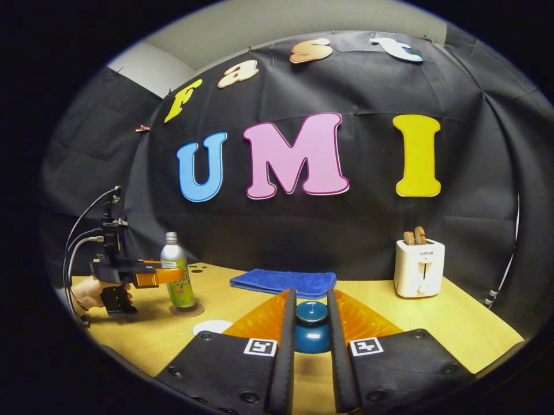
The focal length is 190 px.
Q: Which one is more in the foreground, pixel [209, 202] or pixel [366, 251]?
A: Pixel [366, 251]
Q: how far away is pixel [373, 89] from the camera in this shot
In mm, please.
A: 500 mm
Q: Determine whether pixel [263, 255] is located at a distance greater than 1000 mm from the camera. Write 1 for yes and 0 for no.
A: 0
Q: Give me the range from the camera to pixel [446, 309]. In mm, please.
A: 226 mm
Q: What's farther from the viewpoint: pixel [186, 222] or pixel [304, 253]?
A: Pixel [186, 222]
